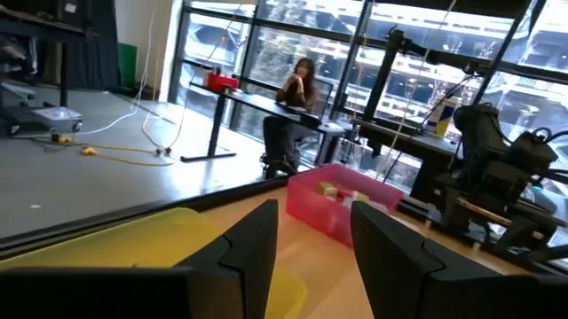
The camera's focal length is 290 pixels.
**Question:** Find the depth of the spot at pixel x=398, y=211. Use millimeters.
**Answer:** 739

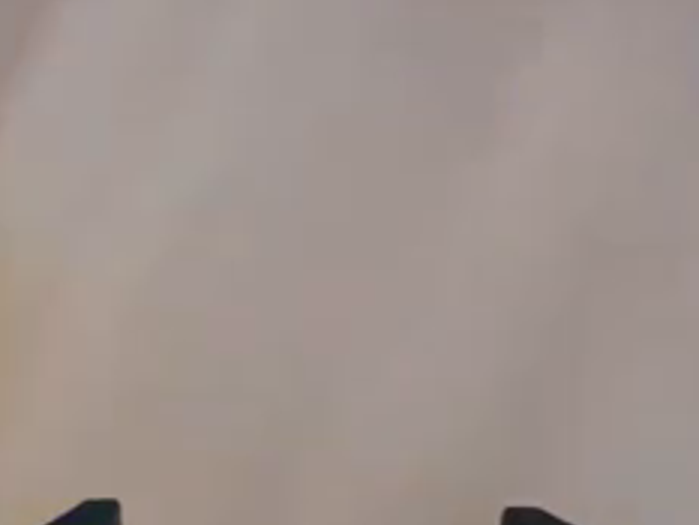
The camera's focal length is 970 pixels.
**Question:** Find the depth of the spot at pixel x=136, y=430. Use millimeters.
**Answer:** 269

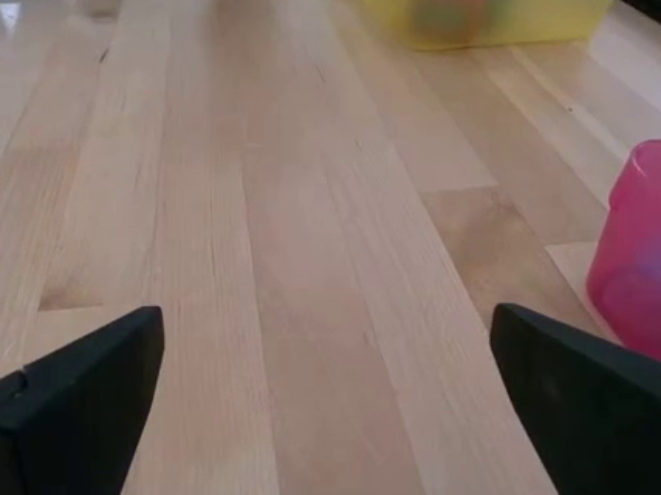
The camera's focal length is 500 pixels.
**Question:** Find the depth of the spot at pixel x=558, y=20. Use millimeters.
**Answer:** 415

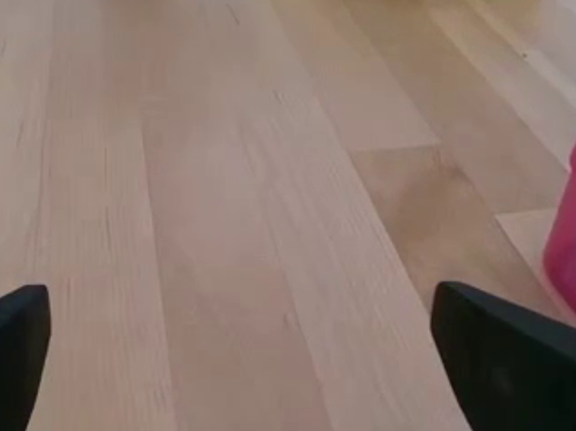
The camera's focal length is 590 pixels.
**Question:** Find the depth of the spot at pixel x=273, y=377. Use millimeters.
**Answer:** 194

